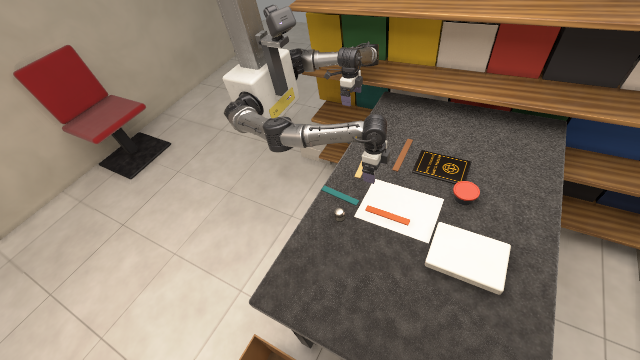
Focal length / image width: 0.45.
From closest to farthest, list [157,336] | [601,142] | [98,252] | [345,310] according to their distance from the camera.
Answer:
[345,310] < [601,142] < [157,336] < [98,252]

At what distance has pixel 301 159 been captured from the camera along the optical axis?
2528mm

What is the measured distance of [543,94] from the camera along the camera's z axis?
131.6 cm

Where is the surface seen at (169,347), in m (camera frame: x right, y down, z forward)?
(-0.847, 0.942, 1.686)

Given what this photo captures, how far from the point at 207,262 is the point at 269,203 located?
23.13 inches

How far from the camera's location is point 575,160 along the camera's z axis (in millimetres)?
1488

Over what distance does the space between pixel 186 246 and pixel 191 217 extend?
0.825ft

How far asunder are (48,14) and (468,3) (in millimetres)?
2935

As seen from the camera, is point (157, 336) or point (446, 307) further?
point (157, 336)

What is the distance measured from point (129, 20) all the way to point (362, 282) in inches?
125.18

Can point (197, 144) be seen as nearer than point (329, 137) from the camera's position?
No

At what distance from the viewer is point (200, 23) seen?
3.435 m

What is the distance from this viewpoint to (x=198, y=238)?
7.044ft

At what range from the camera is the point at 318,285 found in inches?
41.66

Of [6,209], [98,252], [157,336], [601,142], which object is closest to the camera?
[601,142]

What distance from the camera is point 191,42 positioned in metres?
3.403

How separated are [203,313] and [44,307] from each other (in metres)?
1.124

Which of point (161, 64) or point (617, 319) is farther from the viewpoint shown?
point (161, 64)

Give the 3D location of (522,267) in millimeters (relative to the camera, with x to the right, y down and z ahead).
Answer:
(675, 292, 1000)

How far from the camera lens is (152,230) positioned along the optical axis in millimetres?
2255

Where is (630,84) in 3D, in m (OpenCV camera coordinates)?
(1.286, -0.395, 1.241)

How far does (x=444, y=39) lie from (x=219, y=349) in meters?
1.994

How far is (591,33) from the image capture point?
1185mm
